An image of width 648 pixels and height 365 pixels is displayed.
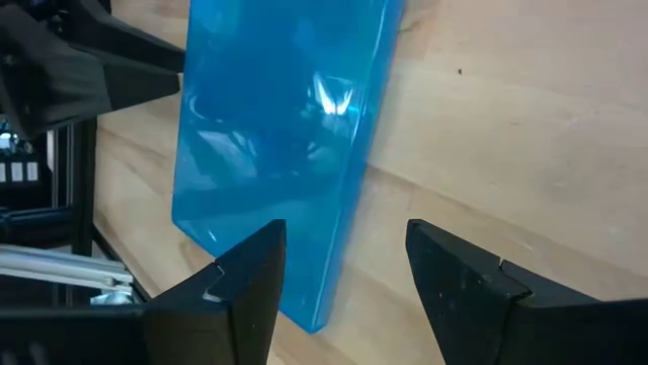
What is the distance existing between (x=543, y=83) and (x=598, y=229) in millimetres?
47

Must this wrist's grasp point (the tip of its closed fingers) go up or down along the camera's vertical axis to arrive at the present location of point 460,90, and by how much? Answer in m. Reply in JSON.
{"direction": "up", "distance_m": 0.051}

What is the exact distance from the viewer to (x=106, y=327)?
34 millimetres

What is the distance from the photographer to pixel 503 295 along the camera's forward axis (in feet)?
0.211

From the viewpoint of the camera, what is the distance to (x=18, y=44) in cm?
15.2

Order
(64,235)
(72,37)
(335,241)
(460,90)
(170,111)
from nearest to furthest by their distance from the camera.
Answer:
1. (460,90)
2. (335,241)
3. (72,37)
4. (170,111)
5. (64,235)

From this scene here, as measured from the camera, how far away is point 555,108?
0.327 ft

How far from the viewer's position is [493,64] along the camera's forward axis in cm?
10.9

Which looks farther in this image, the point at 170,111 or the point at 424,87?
the point at 170,111

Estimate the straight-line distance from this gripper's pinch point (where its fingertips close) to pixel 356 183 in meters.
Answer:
0.041

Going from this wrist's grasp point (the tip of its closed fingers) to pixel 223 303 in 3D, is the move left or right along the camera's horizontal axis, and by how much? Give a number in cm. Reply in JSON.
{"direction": "left", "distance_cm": 2.8}

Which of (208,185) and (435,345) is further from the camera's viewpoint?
(208,185)

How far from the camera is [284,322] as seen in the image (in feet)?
0.612

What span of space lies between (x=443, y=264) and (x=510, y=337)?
0.086 feet

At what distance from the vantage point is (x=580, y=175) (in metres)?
0.097

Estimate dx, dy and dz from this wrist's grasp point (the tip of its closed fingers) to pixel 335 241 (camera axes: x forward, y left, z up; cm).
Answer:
(4.2, 0.5, -0.8)

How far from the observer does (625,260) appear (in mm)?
92

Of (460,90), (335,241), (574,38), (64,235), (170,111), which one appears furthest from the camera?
(64,235)

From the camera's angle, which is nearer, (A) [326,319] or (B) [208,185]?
(A) [326,319]

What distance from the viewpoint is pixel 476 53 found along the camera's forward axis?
112 millimetres

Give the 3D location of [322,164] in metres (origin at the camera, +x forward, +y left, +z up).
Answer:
(0.151, 0.000, 0.008)

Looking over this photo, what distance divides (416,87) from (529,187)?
53 millimetres

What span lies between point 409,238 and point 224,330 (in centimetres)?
7.5

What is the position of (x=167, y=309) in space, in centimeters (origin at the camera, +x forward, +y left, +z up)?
(3.8, 1.8, -1.5)

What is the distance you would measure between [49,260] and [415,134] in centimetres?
35.6

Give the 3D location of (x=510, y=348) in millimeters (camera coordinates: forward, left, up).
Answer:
(63, -36, -32)

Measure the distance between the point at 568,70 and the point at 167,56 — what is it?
0.212m
